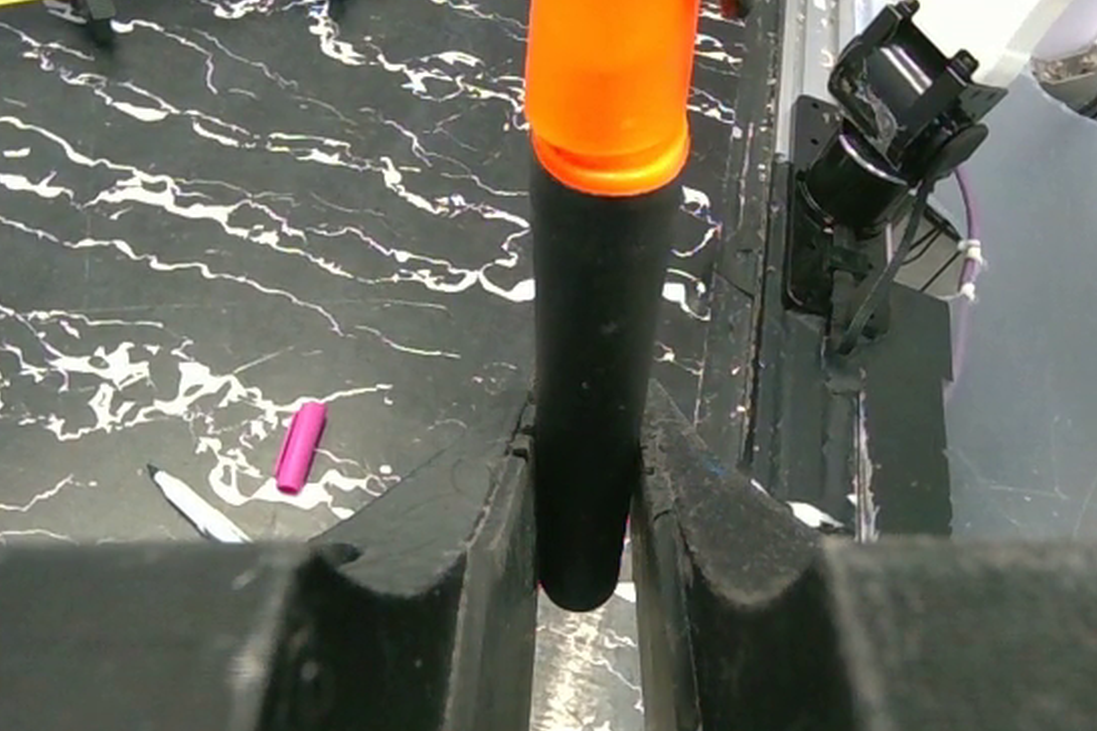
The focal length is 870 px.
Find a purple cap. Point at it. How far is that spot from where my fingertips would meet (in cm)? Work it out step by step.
Where the fingertips would meet: pixel (584, 386), depth ~ 14.9 cm
Purple cap: pixel (308, 419), depth ~ 39.5 cm
Forward = object depth - fingertip depth = 39.5 - 14.9 = 24.6 cm
Right of the fingertips ~ -12.9 cm
Down from the fingertips ~ 4.5 cm
Straight-line distance = sqrt(forward**2 + right**2 + down**2) = sqrt(24.6**2 + (-12.9)**2 + 4.5**2) = 28.1 cm
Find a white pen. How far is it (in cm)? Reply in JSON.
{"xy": [172, 490], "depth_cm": 36.3}
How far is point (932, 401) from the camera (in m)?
0.52
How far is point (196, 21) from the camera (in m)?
0.53
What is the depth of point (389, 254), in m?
0.47
